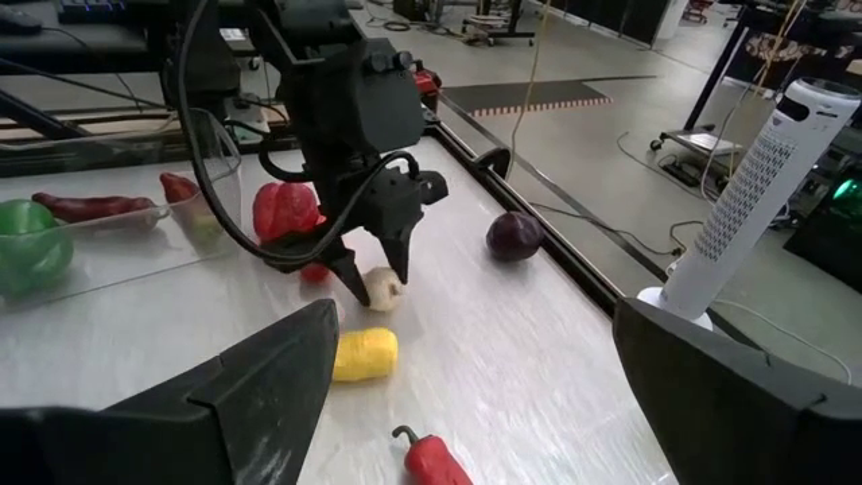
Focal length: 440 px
Q1. Give the vertical distance between the gripper's pointing direction and the red pepper located at (x=433, y=465) in the hand-mounted camera view. Measure in mm. No need to be exact.
A1. 203 down

Q2. What's the left-right separation from the fingertips to the red pepper located at (x=433, y=465) in mm? No need to be exact.
A2. 14 left

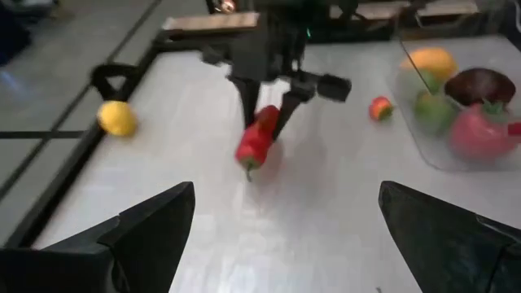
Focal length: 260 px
Q3. What's the left-right separation from the fingertips to the yellow lemon located at (x=116, y=116) in mm? No need to be exact.
A3. 243 left

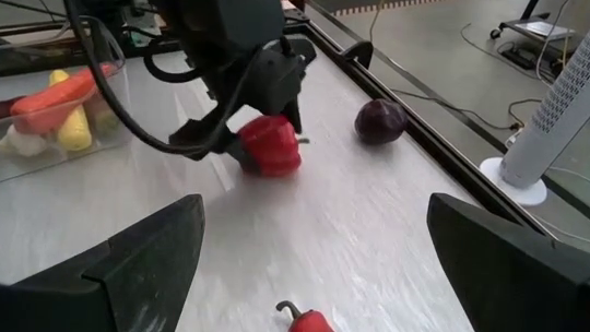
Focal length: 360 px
Q4. What's the left-right separation from the fingertips to the yellow corn cob in mm? No need to be exact.
A4. 259 left

